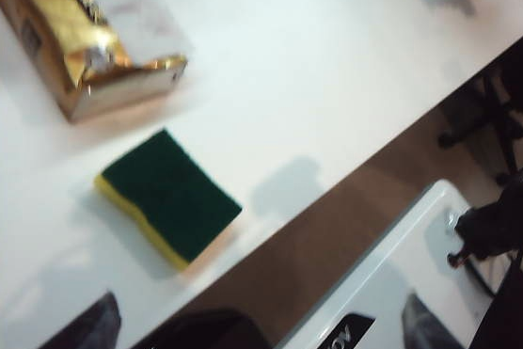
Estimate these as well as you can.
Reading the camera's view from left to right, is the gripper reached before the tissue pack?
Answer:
no
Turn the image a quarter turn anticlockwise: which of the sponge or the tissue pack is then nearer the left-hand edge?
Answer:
the tissue pack
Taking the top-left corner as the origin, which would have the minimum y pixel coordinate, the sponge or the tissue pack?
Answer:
the tissue pack
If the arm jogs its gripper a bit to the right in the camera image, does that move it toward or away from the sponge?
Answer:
away from
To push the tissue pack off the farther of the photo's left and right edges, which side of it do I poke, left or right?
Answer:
left
